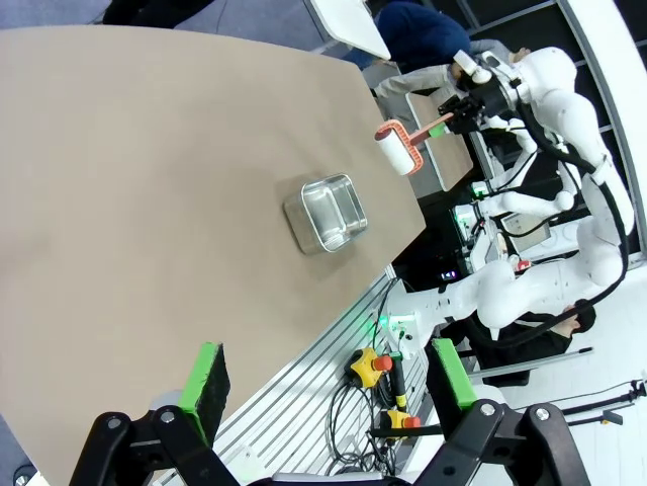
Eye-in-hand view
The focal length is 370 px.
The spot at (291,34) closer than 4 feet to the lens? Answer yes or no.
No
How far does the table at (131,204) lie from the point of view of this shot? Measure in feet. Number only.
1.4
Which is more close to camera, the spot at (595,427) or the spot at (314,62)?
spot at (314,62)
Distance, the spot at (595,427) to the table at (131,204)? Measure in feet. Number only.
9.6
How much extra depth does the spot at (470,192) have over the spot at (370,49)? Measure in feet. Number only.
3.3
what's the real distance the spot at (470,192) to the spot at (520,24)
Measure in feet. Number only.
7.7
